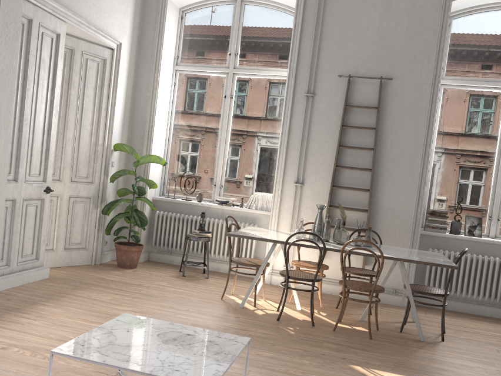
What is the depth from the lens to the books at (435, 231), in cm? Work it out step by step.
Opposite edges: (424, 229), (447, 231)
Actual size across the view ≈ 30.0 cm
Size in pixels = √((447 − 424)² + (231 − 229)²) = 23 px
Focal length ≈ 520 px
Distance from the camera = focal length × actual size ÷ size in pixels = 520 × 30.0 ÷ 23 = 678.3 cm
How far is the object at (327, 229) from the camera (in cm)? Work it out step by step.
Opposite edges: (328, 213), (325, 241)
Actual size across the view ≈ 30.6 cm
Size in pixels = √((328 − 325)² + (241 − 213)²) = 28 px
Distance from the camera = focal length × actual size ÷ size in pixels = 520 × 30.6 ÷ 28 = 568.3 cm
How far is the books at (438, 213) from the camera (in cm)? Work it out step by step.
Opposite edges: (429, 212), (448, 213)
Actual size across the view ≈ 23.8 cm
Size in pixels = √((448 − 429)² + (213 − 212)²) = 19 px
Distance from the camera = focal length × actual size ÷ size in pixels = 520 × 23.8 ÷ 19 = 651.4 cm
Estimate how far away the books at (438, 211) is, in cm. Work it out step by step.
Opposite edges: (426, 211), (448, 212)
Actual size across the view ≈ 27.4 cm
Size in pixels = √((448 − 426)² + (212 − 211)²) = 22 px
Distance from the camera = focal length × actual size ÷ size in pixels = 520 × 27.4 ÷ 22 = 647.6 cm
